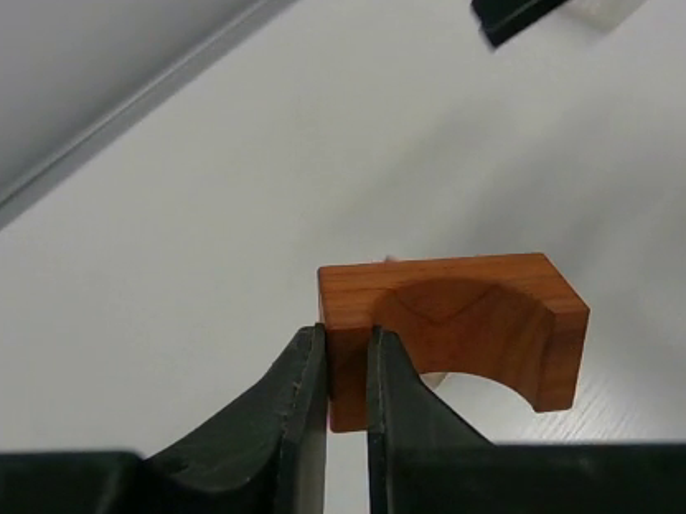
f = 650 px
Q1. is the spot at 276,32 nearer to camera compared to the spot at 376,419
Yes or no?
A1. no

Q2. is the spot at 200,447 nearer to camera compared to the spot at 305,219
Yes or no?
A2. yes

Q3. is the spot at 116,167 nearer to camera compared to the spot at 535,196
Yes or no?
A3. no

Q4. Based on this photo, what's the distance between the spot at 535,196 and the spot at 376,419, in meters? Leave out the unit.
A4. 0.409

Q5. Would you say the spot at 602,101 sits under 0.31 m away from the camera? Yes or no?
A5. no

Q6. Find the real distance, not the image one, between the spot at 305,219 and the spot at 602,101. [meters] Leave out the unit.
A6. 0.255

